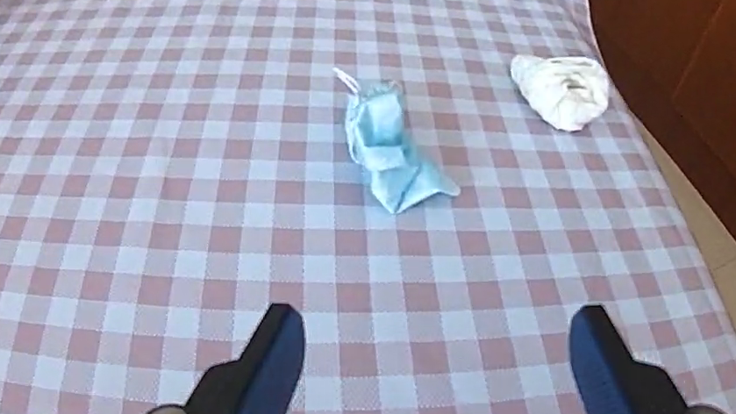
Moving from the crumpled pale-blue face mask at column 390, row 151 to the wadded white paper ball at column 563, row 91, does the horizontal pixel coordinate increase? yes
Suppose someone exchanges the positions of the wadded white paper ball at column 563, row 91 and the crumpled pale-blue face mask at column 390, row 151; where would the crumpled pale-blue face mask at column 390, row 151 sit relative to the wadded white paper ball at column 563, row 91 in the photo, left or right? right
